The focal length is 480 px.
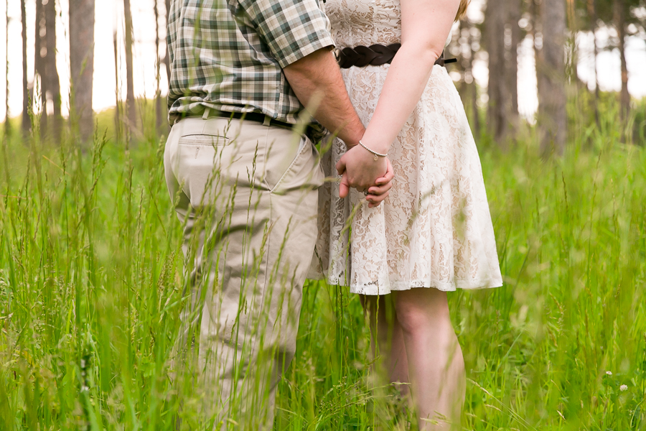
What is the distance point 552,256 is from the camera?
2381 millimetres

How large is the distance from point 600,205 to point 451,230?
45 centimetres

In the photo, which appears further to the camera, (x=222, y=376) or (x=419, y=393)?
(x=419, y=393)

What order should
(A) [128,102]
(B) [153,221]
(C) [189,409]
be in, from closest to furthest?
1. (C) [189,409]
2. (A) [128,102]
3. (B) [153,221]

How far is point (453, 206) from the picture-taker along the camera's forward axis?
1322 mm

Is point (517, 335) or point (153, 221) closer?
point (153, 221)

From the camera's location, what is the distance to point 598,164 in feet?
4.89

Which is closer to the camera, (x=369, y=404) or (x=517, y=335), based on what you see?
(x=369, y=404)

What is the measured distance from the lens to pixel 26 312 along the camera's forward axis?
1110 millimetres

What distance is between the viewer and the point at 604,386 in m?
1.46

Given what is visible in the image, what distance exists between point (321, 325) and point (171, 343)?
1084 millimetres

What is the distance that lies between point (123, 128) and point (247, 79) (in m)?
0.35

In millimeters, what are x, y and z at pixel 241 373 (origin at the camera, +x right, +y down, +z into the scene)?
(-188, 363, 1112)

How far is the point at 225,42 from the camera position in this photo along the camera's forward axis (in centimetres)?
113

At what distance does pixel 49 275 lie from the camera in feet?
3.59

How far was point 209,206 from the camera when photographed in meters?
1.00

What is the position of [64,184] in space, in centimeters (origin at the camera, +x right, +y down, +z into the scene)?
(-59, -7, 111)

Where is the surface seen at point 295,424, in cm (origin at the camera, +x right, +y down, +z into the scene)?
(-7, 50, 116)

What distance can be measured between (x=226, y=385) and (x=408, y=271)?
1.80 ft

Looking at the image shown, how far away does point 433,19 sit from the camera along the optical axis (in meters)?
1.21

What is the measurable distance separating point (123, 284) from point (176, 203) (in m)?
0.18

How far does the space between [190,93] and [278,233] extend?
0.42 meters

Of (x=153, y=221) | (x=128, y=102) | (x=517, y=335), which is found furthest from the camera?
(x=517, y=335)
